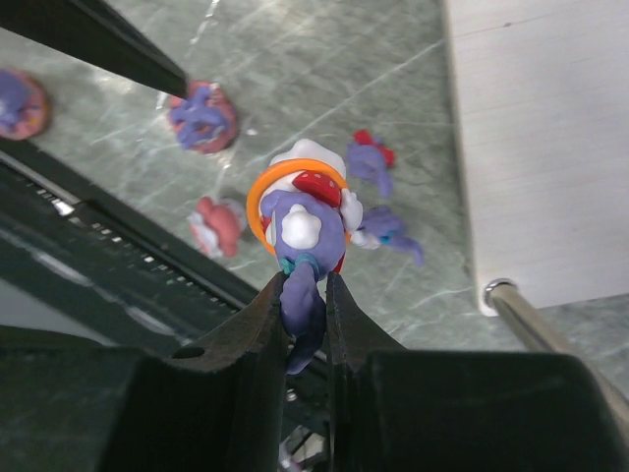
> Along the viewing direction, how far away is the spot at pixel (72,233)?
401 millimeters
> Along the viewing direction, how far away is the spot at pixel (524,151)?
300 millimeters
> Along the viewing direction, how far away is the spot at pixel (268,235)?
154 millimeters
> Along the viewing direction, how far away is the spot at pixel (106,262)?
409 millimeters
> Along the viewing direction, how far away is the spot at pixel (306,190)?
153 millimeters
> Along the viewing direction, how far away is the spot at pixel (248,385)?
64 millimeters
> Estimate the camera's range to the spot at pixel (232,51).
344 millimeters
